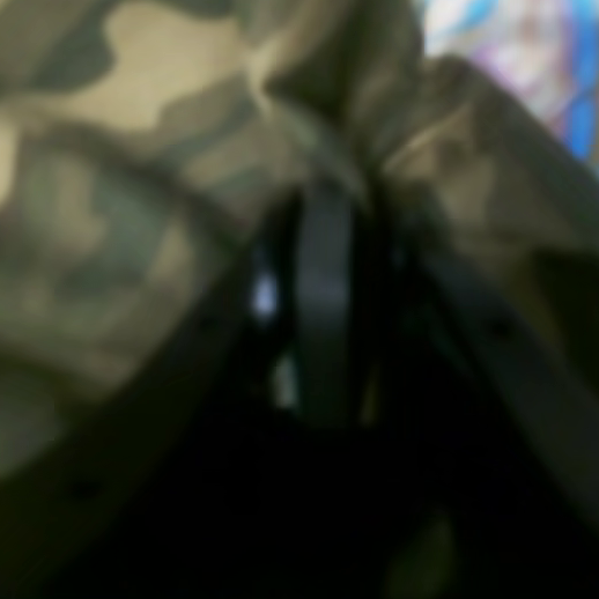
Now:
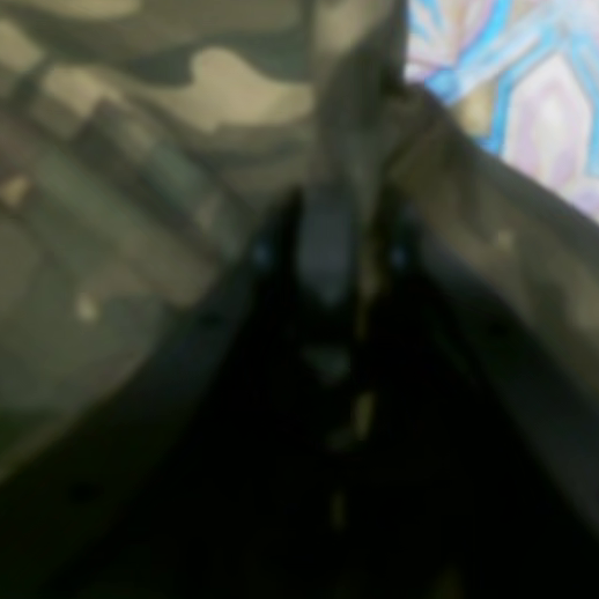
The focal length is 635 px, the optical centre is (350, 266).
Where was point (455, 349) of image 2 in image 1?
on the gripper
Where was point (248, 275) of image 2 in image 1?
on the gripper
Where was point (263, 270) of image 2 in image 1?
on the gripper
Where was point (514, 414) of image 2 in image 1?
on the gripper
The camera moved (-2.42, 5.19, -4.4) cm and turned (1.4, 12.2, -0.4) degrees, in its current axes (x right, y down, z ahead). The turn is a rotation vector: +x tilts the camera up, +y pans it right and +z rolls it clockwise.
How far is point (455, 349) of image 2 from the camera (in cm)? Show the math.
Same point in image 1: it moves with the camera, so can't triangulate
Depth by eye ≈ 8.5 cm
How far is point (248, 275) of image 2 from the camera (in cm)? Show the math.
Same point in image 1: it moves with the camera, so can't triangulate
Depth by eye ≈ 9.4 cm
